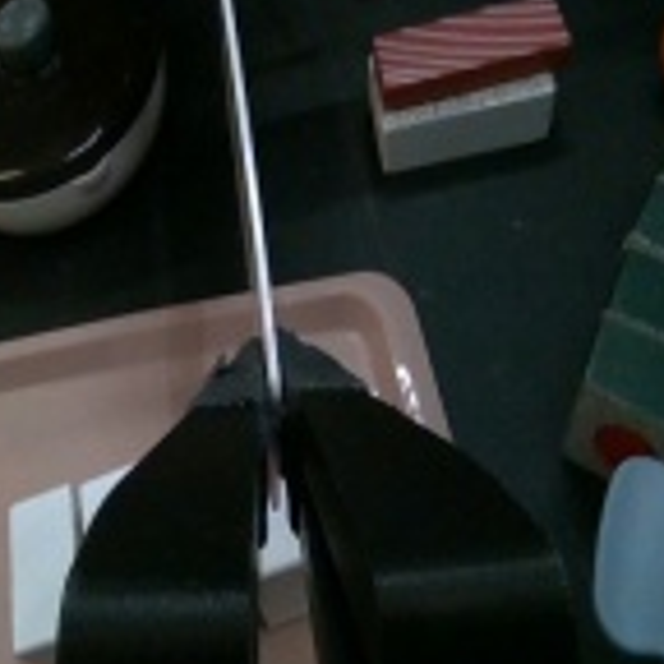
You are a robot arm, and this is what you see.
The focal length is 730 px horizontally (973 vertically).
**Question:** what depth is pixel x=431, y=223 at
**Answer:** 12.0 in

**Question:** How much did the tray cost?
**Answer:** Can't tell from the photo.

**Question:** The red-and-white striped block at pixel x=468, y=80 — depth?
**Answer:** 11.8 in

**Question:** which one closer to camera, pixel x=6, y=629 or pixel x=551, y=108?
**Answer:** Pixel x=6, y=629

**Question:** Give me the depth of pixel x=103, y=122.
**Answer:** 11.6 in

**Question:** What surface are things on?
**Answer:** They are on a dark, nearly black surface.

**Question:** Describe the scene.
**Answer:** A black gripper holds a thin, shiny metal object above a pink tray with white blocks on it. Behind the tray are a red-and-white striped block resting on a pale block, and a rounded object with a dark top and a pale lower part. On the right are a greenish object with a red spot and part of a pale blue item.

